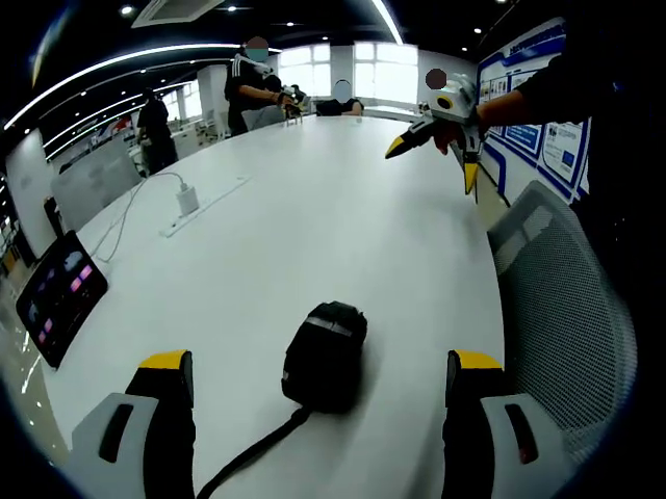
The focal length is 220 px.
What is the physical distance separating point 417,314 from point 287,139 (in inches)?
38.07

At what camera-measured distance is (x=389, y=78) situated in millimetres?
3968

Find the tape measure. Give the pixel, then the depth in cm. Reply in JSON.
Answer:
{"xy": [325, 355], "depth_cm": 12.5}

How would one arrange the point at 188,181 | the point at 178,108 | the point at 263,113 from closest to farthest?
1. the point at 188,181
2. the point at 263,113
3. the point at 178,108

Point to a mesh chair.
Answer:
(562,301)

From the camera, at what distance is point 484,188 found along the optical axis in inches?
97.07

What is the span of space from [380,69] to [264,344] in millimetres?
6026

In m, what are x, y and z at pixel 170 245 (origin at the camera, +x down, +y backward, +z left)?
(-0.013, -0.342, 0.298)

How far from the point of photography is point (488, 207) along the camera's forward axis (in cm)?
204.3

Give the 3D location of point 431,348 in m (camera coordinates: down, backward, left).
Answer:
(0.105, -0.205, -0.114)

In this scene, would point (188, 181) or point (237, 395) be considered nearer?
point (237, 395)

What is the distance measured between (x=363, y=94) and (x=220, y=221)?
18.896 ft

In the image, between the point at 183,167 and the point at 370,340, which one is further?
the point at 183,167

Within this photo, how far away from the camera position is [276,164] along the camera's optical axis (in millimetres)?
641

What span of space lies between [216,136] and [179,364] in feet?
19.23

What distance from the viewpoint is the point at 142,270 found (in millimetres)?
291

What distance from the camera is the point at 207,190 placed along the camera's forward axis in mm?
519

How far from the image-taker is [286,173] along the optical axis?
1.884 feet

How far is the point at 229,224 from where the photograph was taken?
15.25 inches
